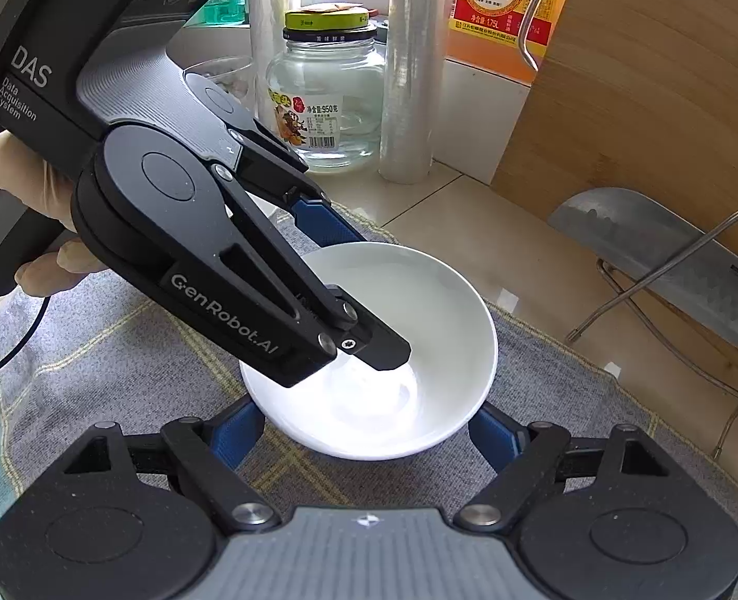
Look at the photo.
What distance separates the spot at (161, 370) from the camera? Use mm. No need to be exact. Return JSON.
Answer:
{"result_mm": 203}
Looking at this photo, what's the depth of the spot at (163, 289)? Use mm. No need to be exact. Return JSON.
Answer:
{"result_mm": 84}
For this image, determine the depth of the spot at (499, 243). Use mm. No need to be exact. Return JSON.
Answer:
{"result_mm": 294}
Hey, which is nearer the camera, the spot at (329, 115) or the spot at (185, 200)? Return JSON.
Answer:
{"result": "spot at (185, 200)"}
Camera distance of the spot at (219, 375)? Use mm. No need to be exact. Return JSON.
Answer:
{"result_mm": 202}
